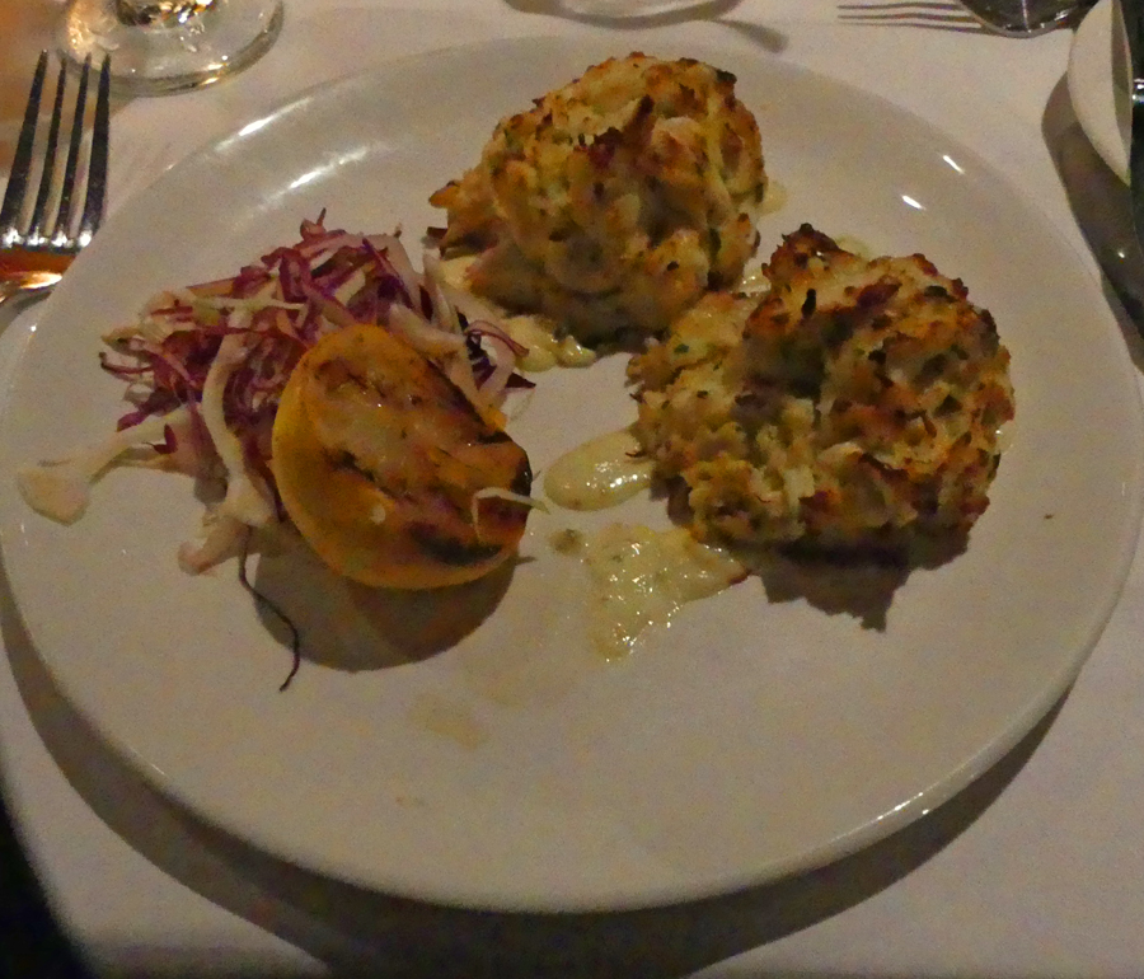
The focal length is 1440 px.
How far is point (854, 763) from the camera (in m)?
0.276
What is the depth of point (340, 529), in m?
0.294
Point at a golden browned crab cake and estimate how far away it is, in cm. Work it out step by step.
Position in the image: (830, 404)
Opposite edges: (640, 416), (1009, 389)
Size in the image = √((1009 − 640)² + (416 − 389)²) = 370 px
Physical size ≈ 8.0 cm
Distance from the camera = focal length × physical size ÷ size in the image = 1440 × 8.0 ÷ 370 = 31.1 cm
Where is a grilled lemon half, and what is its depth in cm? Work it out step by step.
Position in the image: (395, 467)
Opposite edges: (299, 362), (492, 568)
Size in the image = √((492 − 299)² + (568 − 362)²) = 282 px
Physical size ≈ 5.8 cm
Distance from the camera = focal length × physical size ÷ size in the image = 1440 × 5.8 ÷ 282 = 29.6 cm
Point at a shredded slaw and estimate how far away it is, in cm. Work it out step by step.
Position in the image: (249, 368)
Opposite edges: (20, 490), (451, 287)
Size in the image = √((451 − 20)² + (490 − 287)²) = 476 px
Physical size ≈ 11.3 cm
Distance from the camera = focal length × physical size ÷ size in the image = 1440 × 11.3 ÷ 476 = 34.2 cm
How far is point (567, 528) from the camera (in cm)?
32.1
